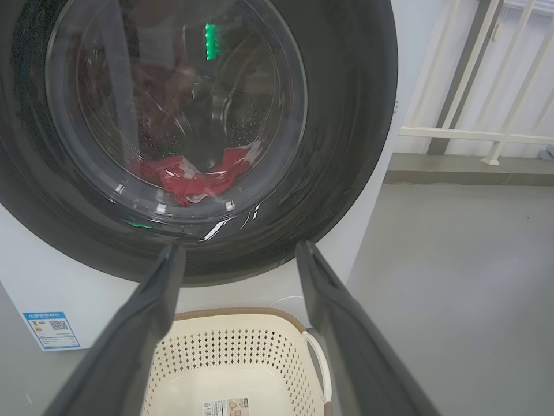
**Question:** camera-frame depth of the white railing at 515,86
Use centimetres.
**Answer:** ~141 cm.

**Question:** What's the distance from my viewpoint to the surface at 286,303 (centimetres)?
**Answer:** ~51 cm.

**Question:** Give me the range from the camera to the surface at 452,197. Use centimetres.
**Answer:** ~134 cm.

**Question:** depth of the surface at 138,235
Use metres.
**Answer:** ~0.39 m.

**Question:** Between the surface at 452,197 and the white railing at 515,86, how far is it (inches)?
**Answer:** ~25 in.

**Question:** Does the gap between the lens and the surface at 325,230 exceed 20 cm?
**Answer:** Yes.

